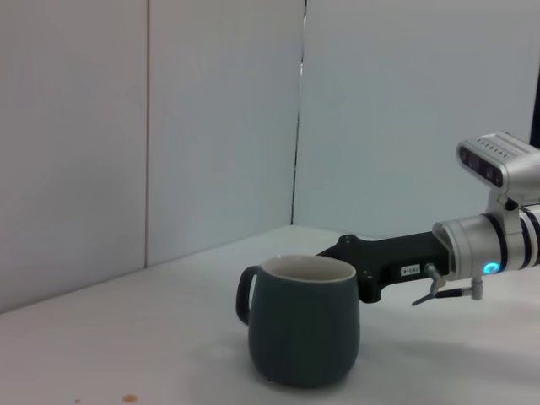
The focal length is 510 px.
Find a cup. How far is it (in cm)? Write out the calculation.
Position in the image: (304, 324)
Opposite edges: (298, 255), (298, 387)
Apparent span = 387 - 255 = 132 px
True span ≈ 10.9 cm
Distance = focal length * true span / apparent span = 510 * 10.9 / 132 = 42.1 cm
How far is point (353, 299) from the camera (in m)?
0.408
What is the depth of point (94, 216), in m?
0.595
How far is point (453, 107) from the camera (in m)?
0.810
